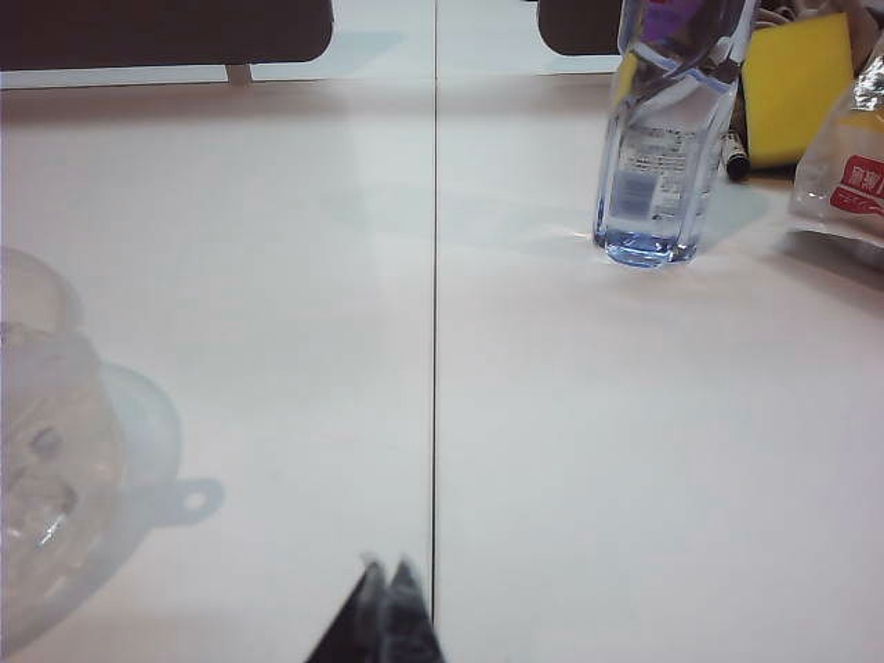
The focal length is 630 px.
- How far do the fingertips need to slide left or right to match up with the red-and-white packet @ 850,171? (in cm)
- Right: 21.9cm.
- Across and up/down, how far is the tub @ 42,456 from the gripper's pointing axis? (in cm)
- Left: 12.9cm, then down: 6.5cm.
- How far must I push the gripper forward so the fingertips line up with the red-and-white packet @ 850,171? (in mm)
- 276mm.
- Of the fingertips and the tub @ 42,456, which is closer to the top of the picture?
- The tub @ 42,456.
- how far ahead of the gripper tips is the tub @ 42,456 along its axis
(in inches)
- 3.7in.
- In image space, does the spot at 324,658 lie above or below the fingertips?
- Below.
